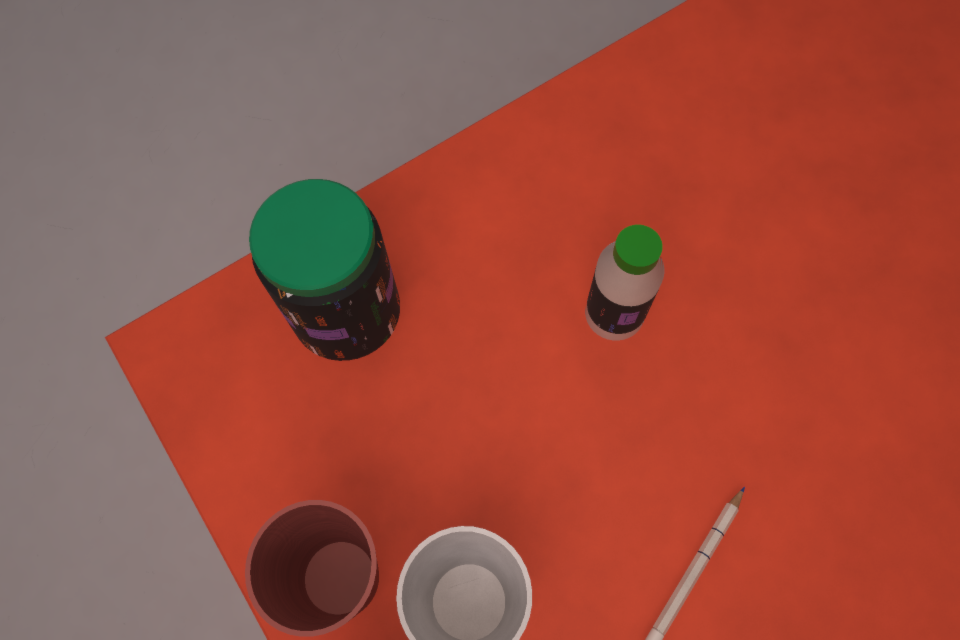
what depth is the cup at <311, 568> at
About 22.8 inches.

How far is pixel <89, 449> from where the picture was taken?
About 48.8 inches.

Estimate how far from the lens pixel <557, 528> is.
About 23.3 inches.

How far is it from pixel <89, 449> over to the cup at <311, 568>?
About 31.7 inches.

Where along the depth axis is the bottle at <625, 283>, counting from the camera?
About 21.8 inches.

Of pixel <530, 143> and pixel <333, 539>, which sits deeper in the scene?
Pixel <530, 143>.

Of the jar at <326, 268> and pixel <132, 173>, which is a longer way from the camera?
Pixel <132, 173>.

Need depth of pixel <302, 514> from the camera.
About 20.2 inches.

